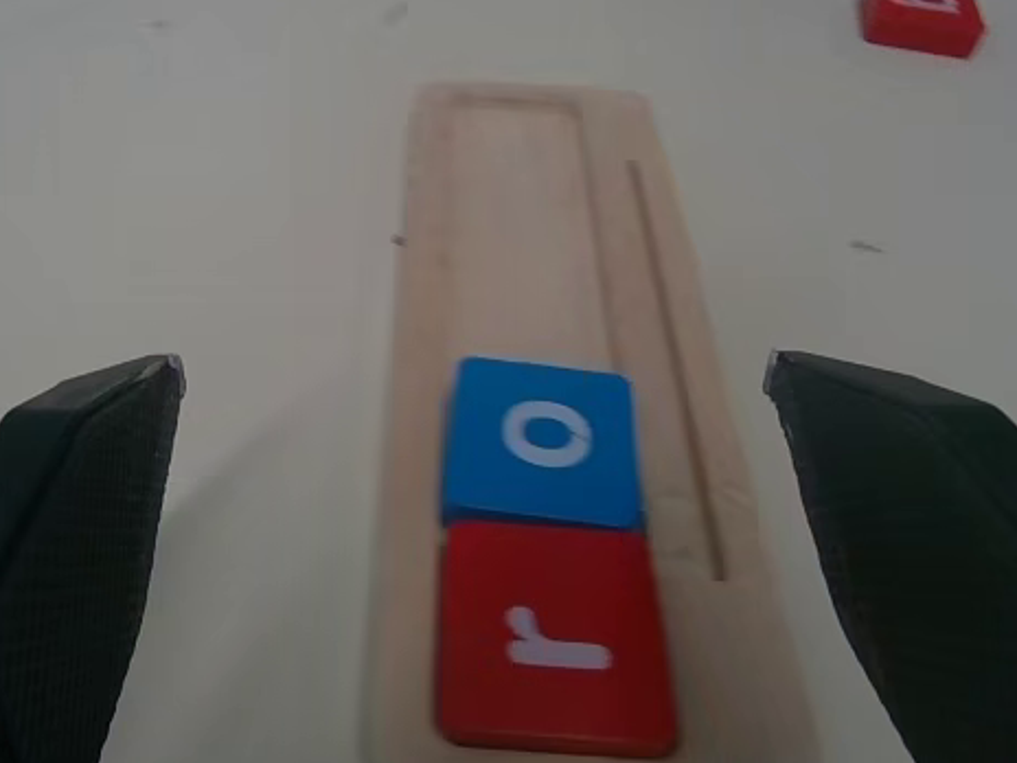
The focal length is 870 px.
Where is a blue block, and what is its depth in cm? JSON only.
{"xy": [542, 437], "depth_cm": 12.8}
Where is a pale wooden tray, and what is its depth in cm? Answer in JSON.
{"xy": [546, 246], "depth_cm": 17.7}
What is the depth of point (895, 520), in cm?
7.8
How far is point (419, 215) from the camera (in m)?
0.185
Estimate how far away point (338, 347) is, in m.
0.160
